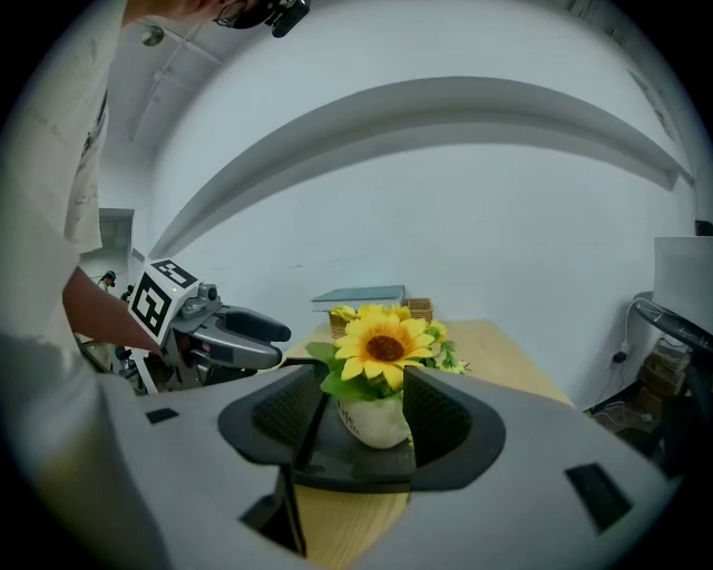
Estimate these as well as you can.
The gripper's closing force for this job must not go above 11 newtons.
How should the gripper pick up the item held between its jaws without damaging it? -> Grip the firm base gently and keep it upright, without squeezing the petals or leaves.
Figure out whether the point at (433,224) or the pot at (377,422) is nearer the camera. -> pot at (377,422)
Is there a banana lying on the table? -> No, there isn't.
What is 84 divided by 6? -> 84 divided by 6 is 14.
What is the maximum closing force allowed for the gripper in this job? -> The maximum closing force allowed is 11 newtons.
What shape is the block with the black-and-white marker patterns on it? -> A cube.
